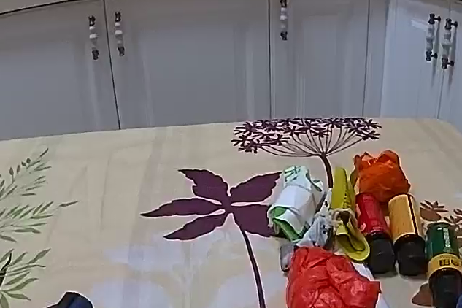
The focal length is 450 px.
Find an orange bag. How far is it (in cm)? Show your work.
Location: (379, 174)
Edges: (378, 156), (385, 205)
Span in pixels = √((385 - 378)² + (205 - 156)²) = 49 px
Real span ≈ 4.1 cm
Distance from the camera = focal length × real span / span in pixels = 450 × 4.1 / 49 = 37.7 cm
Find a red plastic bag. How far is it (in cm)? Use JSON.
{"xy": [330, 293], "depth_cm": 23.1}
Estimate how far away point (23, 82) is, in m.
1.079
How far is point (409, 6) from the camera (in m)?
1.103
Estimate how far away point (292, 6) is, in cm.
116.9
